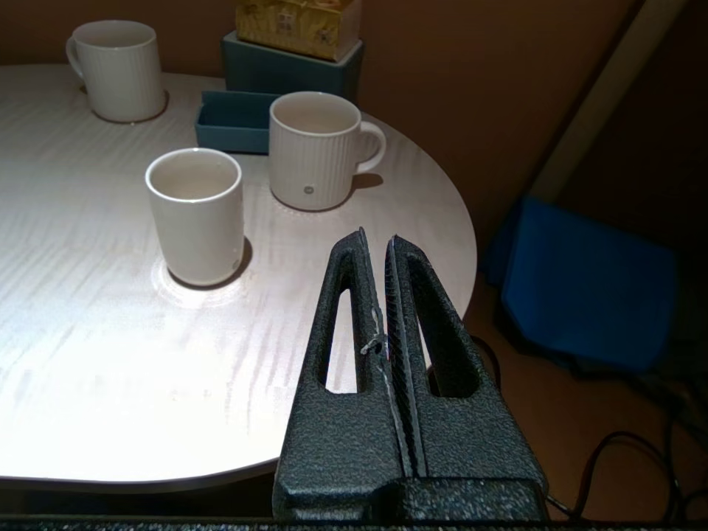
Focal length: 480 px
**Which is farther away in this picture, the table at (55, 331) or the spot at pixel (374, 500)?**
table at (55, 331)

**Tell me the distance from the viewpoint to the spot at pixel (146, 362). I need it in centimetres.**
35.3

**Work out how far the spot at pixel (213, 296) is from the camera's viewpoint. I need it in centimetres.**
40.6

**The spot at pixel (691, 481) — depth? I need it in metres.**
0.622

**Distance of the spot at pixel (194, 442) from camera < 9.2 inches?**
Nope.

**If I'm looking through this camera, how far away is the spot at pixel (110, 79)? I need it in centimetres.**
55.3

